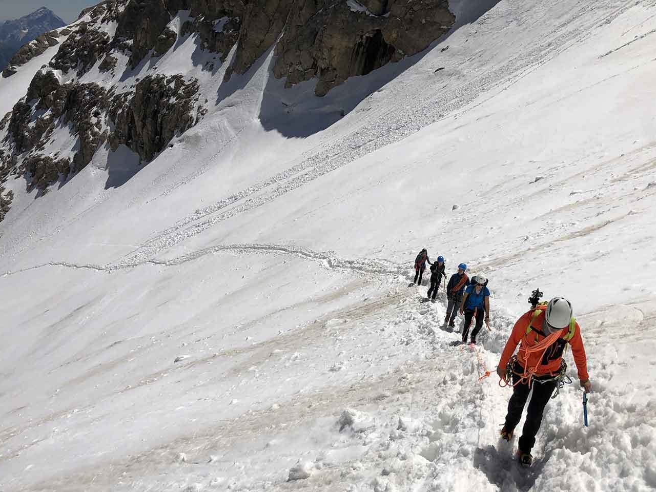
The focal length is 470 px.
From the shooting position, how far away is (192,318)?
20.4 metres

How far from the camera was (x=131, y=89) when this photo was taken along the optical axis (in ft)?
258

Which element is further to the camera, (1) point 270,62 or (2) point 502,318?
(1) point 270,62

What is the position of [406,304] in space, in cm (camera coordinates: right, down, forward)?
(223, 167, 1344)

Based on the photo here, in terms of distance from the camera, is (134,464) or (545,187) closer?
(134,464)

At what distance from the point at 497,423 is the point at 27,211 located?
8814 cm

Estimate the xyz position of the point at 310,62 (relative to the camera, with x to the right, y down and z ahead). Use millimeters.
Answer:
(-2171, -22343, 57296)

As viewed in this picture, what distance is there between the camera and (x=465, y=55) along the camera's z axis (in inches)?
1802

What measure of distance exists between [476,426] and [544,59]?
3707 centimetres

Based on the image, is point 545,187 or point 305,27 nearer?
point 545,187

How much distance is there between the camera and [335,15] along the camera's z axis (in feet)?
176

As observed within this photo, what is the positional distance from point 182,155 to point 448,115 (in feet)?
123

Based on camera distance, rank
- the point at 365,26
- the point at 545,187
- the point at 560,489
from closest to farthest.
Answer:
the point at 560,489, the point at 545,187, the point at 365,26

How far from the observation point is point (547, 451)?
5.73 metres

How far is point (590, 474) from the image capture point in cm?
504

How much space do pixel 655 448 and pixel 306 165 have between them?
39.9m

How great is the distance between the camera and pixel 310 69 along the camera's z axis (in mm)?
57920

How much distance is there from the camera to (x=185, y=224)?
137 feet

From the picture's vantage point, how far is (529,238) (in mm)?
14532

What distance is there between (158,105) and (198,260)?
1972 inches

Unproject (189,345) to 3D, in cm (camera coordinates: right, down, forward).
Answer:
(-498, 356, 1686)

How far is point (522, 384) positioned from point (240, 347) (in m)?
10.5

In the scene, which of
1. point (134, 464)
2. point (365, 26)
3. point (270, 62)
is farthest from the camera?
point (270, 62)
